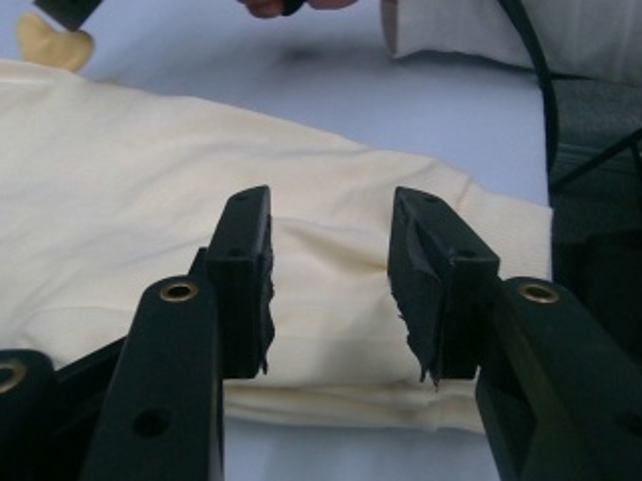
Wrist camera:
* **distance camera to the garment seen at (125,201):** 19.8 centimeters
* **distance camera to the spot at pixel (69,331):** 13.5 centimeters
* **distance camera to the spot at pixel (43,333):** 13.5 centimeters
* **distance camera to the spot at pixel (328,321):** 14.5 centimeters
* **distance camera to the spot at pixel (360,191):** 18.2 centimeters
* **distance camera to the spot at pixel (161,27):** 35.5 centimeters
